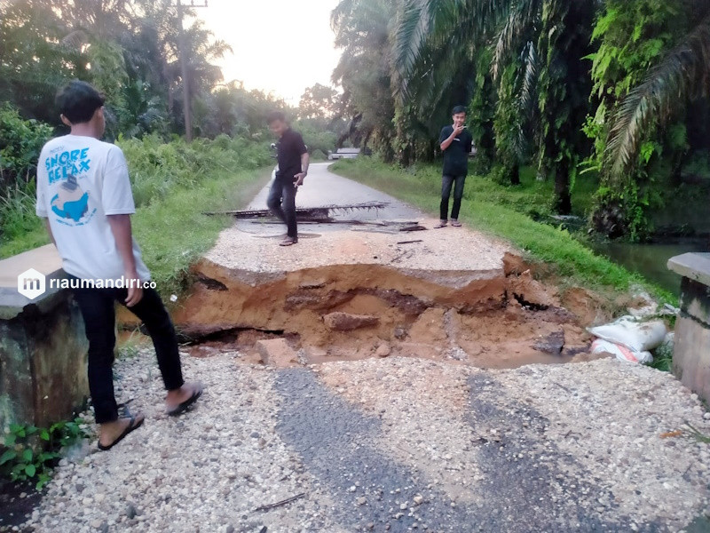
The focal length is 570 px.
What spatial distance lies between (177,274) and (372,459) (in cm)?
372

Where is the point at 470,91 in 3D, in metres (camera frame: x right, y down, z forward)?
(3.90, -5.89, 19.17)

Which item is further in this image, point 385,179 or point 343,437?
point 385,179

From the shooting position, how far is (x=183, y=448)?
303cm

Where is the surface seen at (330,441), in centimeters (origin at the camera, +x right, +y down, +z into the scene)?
(-14, 97, 317)

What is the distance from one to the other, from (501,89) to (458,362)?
975 centimetres

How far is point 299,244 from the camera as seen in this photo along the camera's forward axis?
285 inches

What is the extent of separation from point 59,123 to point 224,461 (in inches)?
548

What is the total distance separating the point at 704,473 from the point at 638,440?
1.20ft

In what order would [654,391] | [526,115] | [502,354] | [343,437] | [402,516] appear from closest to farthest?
[402,516]
[343,437]
[654,391]
[502,354]
[526,115]

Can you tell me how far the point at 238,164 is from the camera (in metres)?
24.1

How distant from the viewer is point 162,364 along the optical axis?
321cm

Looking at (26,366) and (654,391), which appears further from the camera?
(654,391)

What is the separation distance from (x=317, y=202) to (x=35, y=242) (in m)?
6.37

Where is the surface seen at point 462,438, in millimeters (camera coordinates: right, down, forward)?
(610, 972, 3227)

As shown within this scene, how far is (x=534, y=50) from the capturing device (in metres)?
12.6

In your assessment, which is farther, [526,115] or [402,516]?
[526,115]

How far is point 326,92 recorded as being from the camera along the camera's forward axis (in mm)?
64938

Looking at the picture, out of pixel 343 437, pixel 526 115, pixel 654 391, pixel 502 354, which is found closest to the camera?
pixel 343 437

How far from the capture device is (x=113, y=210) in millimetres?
2666

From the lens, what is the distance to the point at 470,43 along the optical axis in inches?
521

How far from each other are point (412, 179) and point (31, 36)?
10870mm

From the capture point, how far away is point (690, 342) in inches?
149
